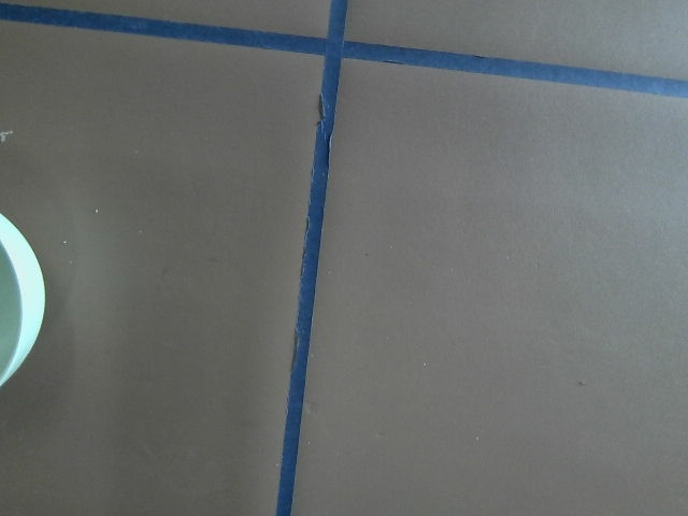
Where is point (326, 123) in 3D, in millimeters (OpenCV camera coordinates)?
(-12, -82, 307)

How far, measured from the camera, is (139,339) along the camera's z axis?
1.051 feet

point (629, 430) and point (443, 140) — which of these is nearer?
point (443, 140)

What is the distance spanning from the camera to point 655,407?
1.072ft

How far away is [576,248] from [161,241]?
10.35 inches

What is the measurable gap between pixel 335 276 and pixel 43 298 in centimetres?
17.2

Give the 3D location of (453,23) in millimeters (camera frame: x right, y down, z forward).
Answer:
(65, -141, 301)

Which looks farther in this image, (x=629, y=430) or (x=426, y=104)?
(x=629, y=430)

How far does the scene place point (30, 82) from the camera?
11.94 inches

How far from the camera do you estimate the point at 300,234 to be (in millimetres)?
314

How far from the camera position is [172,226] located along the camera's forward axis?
313 mm

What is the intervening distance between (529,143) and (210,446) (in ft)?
0.93

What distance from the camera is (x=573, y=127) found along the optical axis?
0.31 metres

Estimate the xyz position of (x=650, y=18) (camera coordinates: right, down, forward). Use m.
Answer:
(0.186, -0.145, 0.301)

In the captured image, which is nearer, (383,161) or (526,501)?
(383,161)

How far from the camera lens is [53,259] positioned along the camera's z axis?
0.32 m

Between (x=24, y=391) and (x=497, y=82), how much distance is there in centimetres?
36.1

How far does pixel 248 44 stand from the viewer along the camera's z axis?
302 mm

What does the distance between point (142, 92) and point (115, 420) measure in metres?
0.21

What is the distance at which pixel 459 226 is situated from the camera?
0.31 metres

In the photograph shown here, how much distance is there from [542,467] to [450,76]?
0.26 m
